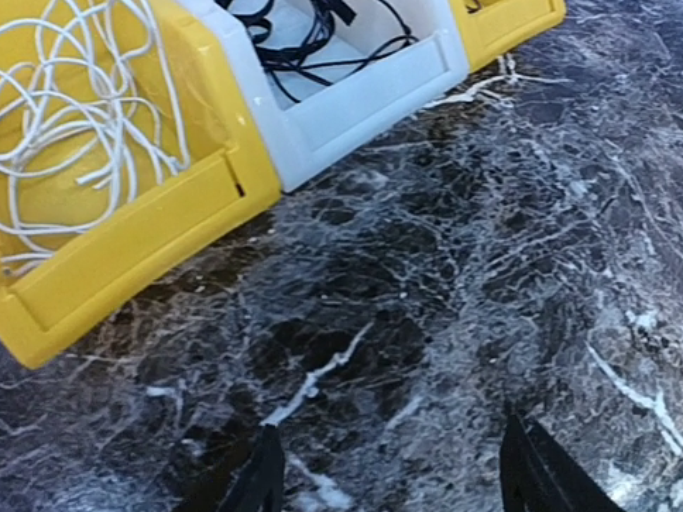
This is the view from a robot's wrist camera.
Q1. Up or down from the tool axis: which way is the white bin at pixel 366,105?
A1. up

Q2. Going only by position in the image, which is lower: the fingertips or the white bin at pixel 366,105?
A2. the fingertips

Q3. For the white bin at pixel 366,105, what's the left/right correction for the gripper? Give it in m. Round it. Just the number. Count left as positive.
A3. 0.01

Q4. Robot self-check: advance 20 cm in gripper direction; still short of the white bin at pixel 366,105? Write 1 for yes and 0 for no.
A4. 0

